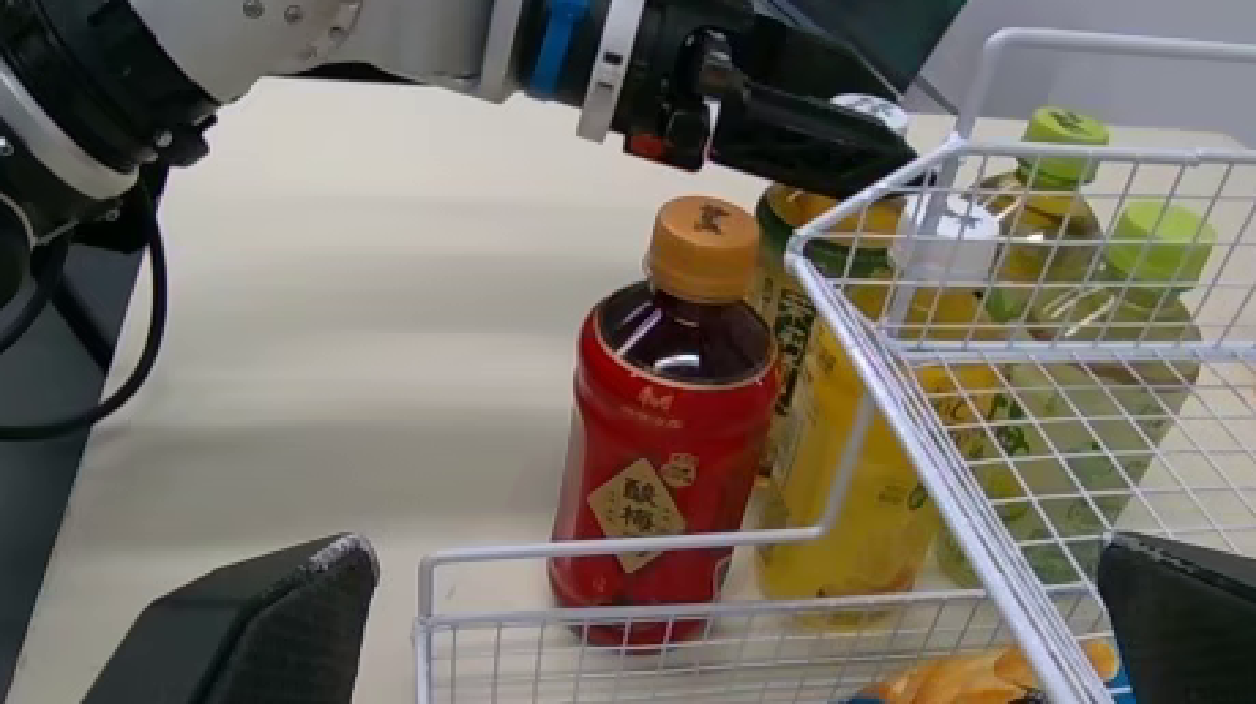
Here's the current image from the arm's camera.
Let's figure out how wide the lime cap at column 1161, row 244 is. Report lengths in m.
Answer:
0.030 m
